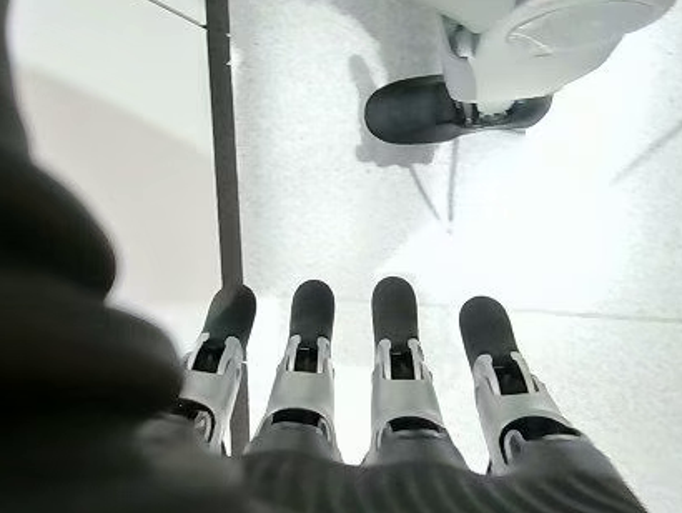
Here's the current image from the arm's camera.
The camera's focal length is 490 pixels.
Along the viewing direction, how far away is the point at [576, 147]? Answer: 485 mm
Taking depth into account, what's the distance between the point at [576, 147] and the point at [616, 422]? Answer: 273 mm
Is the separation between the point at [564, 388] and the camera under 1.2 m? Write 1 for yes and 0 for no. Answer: 1
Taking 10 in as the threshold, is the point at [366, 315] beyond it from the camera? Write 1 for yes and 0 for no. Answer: 1
